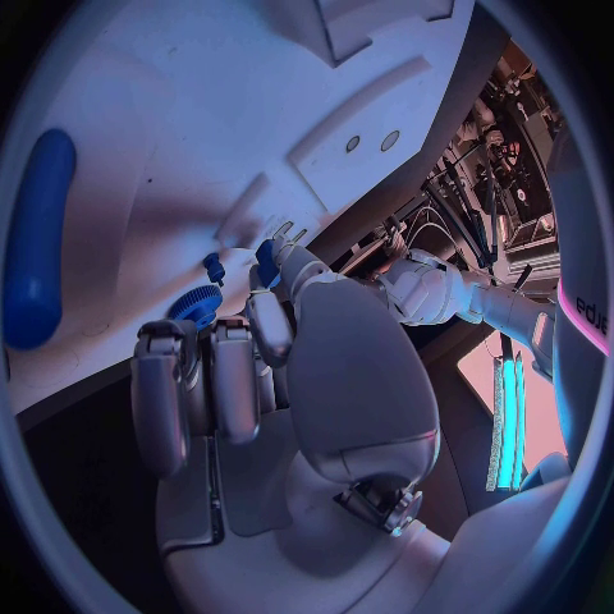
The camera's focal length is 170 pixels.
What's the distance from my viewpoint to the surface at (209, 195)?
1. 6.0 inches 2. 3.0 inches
2. 3.0 inches
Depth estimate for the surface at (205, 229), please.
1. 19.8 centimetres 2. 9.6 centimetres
2. 9.6 centimetres
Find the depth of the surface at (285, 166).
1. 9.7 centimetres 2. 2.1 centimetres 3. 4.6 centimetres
1. 9.7 centimetres
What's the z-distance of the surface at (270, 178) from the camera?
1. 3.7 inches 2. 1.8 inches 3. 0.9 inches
1. 3.7 inches
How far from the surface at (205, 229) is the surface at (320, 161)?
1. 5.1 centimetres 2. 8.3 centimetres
2. 8.3 centimetres
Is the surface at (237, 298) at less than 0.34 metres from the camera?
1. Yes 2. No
1. Yes
